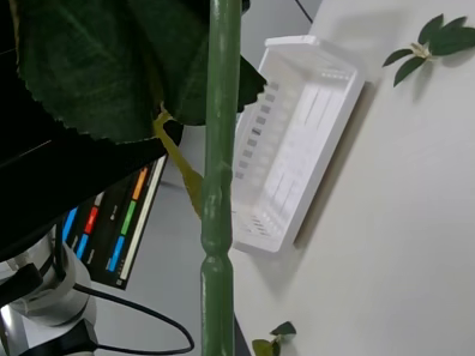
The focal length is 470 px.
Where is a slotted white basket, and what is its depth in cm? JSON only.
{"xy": [293, 158], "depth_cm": 92.2}
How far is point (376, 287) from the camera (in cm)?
59.0
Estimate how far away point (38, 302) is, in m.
0.404
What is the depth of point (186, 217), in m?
2.629
